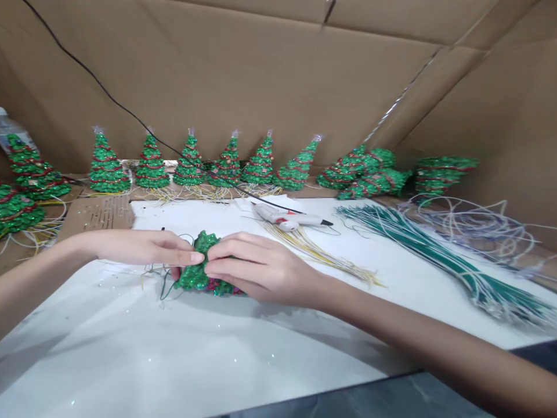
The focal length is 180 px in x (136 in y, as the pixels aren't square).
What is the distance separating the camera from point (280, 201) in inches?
20.84

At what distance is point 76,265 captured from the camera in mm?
107

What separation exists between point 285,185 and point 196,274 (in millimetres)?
465

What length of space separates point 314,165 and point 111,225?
2.251ft

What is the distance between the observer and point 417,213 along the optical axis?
2.150ft

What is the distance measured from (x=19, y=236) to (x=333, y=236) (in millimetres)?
590

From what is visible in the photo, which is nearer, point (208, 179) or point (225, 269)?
point (225, 269)

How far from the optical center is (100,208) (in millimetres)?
273

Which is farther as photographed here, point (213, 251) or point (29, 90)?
point (29, 90)

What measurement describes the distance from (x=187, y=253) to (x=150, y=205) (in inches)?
10.85

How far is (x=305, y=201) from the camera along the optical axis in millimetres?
578

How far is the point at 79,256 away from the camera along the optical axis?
105 mm

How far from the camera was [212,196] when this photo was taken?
1.487 ft

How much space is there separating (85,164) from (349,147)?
85.6 cm

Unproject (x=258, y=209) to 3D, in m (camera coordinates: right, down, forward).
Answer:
(-0.043, 0.002, 0.442)

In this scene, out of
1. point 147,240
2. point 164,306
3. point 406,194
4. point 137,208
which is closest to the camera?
point 147,240

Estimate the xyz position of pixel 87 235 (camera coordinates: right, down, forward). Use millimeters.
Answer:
(-164, 33, 114)

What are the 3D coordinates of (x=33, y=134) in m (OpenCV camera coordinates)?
(-0.563, -0.248, 0.247)

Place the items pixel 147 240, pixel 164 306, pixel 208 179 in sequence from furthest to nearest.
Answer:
1. pixel 208 179
2. pixel 164 306
3. pixel 147 240

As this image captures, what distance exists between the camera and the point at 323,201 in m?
0.61

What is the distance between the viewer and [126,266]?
0.703ft

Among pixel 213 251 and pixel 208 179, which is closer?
pixel 213 251

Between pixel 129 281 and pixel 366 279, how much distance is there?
1.179ft
